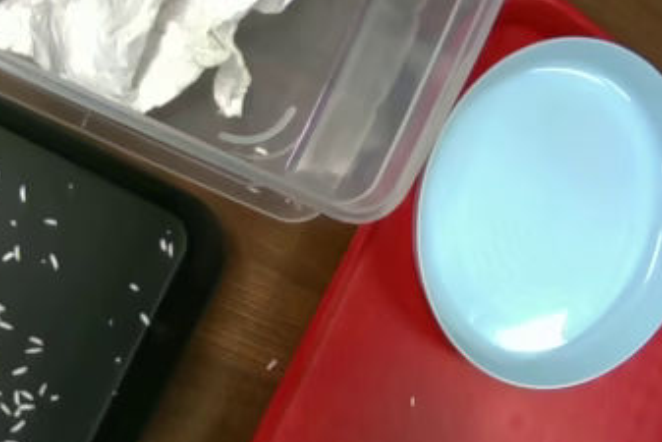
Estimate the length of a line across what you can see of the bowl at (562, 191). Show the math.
Actual span ~ 18.5 cm
Edge pixels: (488, 371), (633, 56)
Apparent span = sqrt((633 - 488)**2 + (371 - 56)**2) = 347 px
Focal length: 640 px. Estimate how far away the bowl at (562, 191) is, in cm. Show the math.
Distance = focal length * actual span / apparent span = 640 * 18.5 / 347 = 34.1 cm
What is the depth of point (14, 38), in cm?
22.1
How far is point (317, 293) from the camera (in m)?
0.322
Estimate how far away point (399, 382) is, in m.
0.340
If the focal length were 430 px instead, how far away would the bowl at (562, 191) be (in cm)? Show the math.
Distance = focal length * actual span / apparent span = 430 * 18.5 / 347 = 22.9 cm
